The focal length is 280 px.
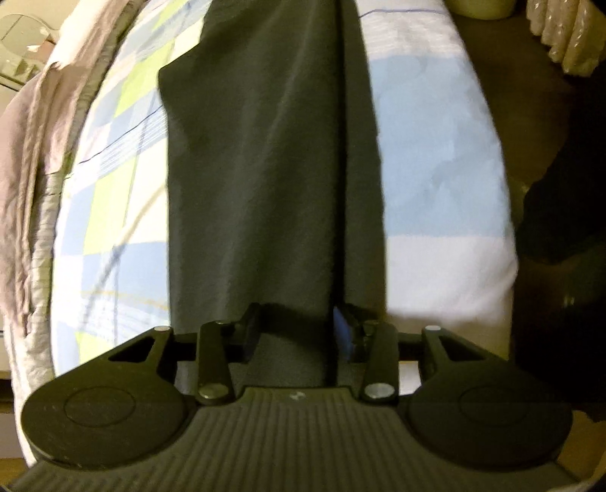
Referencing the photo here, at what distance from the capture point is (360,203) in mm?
151

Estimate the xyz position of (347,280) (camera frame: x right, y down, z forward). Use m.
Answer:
(0.025, 0.016, 0.148)

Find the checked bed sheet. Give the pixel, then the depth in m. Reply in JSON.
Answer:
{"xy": [435, 170], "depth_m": 0.135}

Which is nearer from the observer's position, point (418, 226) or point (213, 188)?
point (418, 226)

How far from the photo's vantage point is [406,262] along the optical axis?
0.453ft

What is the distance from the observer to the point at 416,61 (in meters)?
0.139

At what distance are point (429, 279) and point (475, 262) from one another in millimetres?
26

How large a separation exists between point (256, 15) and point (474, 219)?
0.239 m

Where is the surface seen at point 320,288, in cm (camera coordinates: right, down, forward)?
(1.0, 2.1, 14.7)

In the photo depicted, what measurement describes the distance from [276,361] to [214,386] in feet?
0.314

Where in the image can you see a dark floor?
[522,113]

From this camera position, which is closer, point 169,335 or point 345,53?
point 169,335

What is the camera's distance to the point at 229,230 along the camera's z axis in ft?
0.600

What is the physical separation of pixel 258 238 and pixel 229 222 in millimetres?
34

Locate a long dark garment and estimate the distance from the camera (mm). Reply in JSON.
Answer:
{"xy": [264, 170], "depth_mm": 162}

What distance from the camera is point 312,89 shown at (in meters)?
0.154

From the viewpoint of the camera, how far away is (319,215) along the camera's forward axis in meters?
0.152

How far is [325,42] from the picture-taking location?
0.152 m

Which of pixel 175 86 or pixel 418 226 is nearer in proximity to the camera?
pixel 418 226

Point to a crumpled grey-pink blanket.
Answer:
[27, 151]

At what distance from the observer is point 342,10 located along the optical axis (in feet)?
0.536
